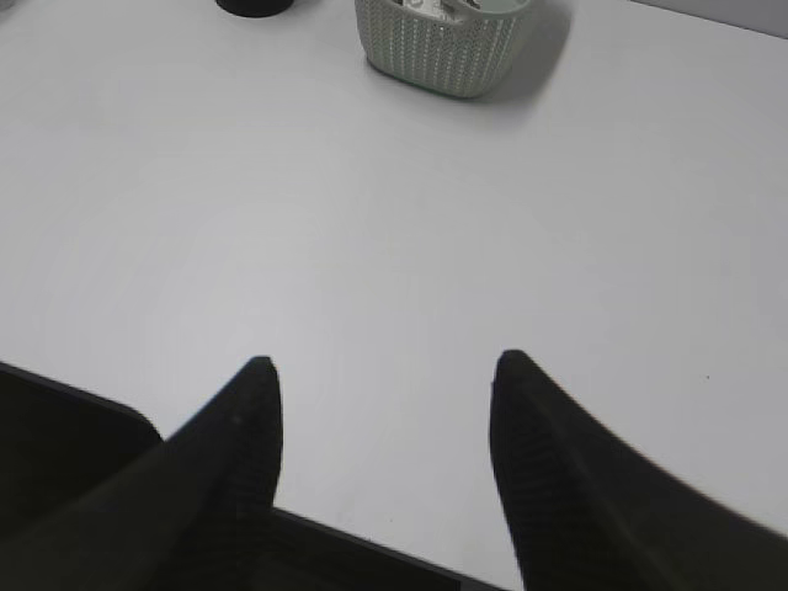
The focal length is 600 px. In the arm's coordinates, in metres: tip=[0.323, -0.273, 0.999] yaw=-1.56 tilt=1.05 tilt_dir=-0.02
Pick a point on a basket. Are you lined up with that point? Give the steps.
Basket: pixel (456, 48)
Where the gripper would land if it went straight down: (365, 584)
Offset right in the image ≈ 0.067 m
Offset up in the image ≈ 0.361 m
Image right, in the arm's axes = (cos(yaw), sin(yaw)) = (cos(-1.56), sin(-1.56)) = (0.011, -1.000)
Image up, in the arm's axes = (-sin(yaw), cos(yaw)) = (1.000, 0.011)
Move = offset right * image right + offset up * image up = 0.067 * (0.011, -1.000) + 0.361 * (1.000, 0.011) = (0.362, -0.063) m
Target = tip + move = (0.323, -0.273) + (0.362, -0.063) = (0.685, -0.336) m
Length of the move = sqrt(0.362^2 + (-0.063)^2) = 0.367 m
Lined up (within 0.02 m)? 0.367 >= 0.02, so no
